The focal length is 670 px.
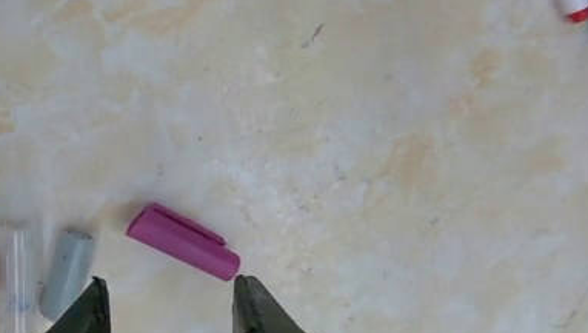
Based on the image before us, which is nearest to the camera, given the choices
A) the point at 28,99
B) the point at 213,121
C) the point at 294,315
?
the point at 28,99

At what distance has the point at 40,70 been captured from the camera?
212mm

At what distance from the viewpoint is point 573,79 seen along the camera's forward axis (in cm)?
29.6

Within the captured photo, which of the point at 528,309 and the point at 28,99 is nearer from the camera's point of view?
the point at 28,99

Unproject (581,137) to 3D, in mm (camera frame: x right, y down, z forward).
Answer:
(117, -11, 301)

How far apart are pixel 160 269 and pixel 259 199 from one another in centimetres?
4.4

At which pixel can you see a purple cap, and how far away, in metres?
(183,241), 0.227 metres

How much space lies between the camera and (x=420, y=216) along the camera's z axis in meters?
0.275

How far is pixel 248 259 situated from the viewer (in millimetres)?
248

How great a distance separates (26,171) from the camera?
0.213 metres

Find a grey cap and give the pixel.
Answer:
(65, 273)

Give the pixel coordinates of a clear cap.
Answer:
[11, 281]

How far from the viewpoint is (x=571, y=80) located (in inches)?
11.66

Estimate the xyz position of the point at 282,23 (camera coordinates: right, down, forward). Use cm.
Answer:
(-0.5, -5.1, 24.4)

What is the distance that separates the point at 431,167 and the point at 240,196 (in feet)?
0.260

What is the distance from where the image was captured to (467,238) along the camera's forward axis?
0.935 feet

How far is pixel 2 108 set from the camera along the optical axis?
20.8 centimetres

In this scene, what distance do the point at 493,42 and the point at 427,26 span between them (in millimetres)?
30

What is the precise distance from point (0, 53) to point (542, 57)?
0.209 m

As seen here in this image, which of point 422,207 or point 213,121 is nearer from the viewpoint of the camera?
point 213,121
